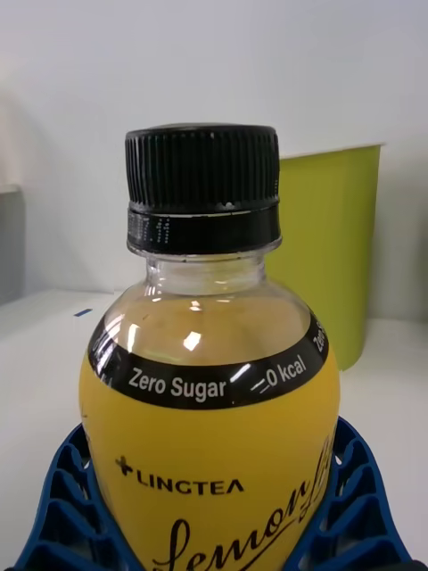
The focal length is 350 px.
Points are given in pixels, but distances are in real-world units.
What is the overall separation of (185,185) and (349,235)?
0.905 ft

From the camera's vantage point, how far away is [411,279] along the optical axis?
1.479 ft

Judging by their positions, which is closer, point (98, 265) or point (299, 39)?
point (299, 39)

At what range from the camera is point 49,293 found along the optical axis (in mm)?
857

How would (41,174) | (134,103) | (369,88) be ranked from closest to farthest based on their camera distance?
1. (369,88)
2. (134,103)
3. (41,174)

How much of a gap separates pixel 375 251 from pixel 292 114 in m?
0.209

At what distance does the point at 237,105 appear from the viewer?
1.587ft

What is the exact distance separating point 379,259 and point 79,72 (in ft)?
1.946

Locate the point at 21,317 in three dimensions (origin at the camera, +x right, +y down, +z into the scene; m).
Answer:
(-0.388, 0.063, 0.707)

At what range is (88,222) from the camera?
741 millimetres

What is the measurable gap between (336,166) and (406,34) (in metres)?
0.207

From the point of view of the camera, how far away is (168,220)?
0.085 meters

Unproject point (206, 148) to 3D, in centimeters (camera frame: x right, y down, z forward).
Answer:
(-0.1, -3.1, 7.9)

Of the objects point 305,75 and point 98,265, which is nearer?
point 305,75

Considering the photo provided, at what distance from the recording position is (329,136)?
43.8cm

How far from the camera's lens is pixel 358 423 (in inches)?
11.87

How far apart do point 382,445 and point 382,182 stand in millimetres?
305

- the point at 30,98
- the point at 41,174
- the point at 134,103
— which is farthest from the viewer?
the point at 41,174

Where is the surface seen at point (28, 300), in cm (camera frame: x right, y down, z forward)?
(-43.5, 3.3, 82.3)

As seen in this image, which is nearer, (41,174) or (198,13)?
(198,13)

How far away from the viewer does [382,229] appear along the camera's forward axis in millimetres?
446

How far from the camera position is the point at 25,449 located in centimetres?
33.1

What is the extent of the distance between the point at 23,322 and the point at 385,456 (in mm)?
650
